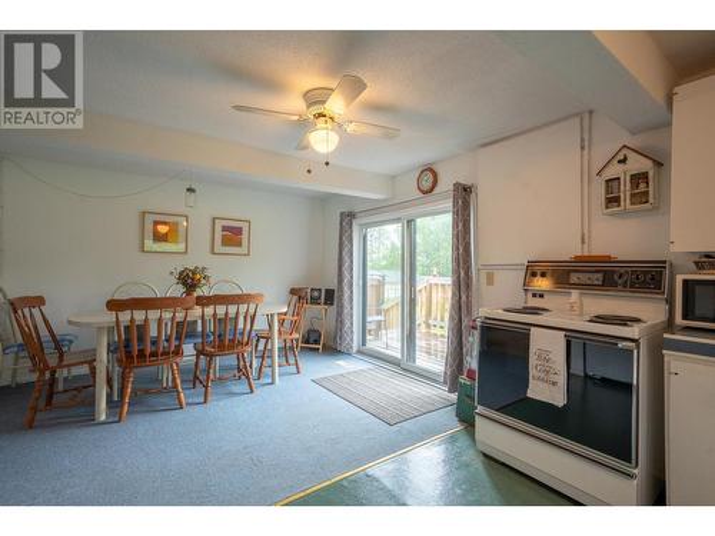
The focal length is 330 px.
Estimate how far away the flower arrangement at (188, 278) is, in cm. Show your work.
Edge pixels: (170, 275), (210, 275)
Physical size ≈ 38.0 cm
Apparent size = 210 − 170 = 40 px
Distance from the camera = focal length × physical size / apparent size = 330 × 38.0 / 40 = 313.5 cm
